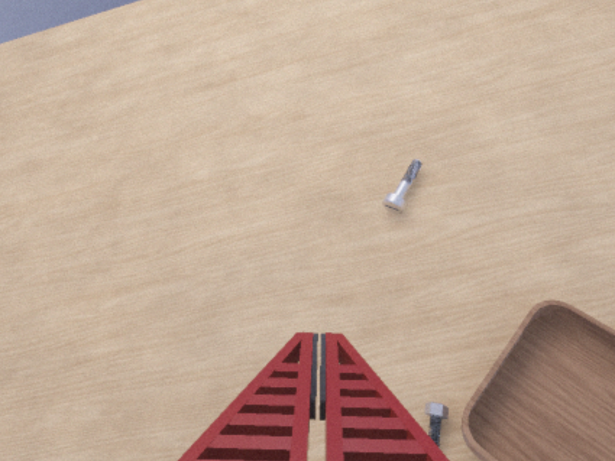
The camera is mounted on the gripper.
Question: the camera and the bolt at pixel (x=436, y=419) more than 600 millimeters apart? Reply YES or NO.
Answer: NO

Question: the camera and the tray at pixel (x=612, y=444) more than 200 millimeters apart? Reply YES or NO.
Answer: YES

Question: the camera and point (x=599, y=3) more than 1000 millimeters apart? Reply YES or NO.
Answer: NO

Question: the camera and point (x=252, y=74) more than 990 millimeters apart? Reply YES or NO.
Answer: NO

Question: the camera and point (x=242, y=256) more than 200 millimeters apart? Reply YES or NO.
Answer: YES

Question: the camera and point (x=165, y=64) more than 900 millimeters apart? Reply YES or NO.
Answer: NO

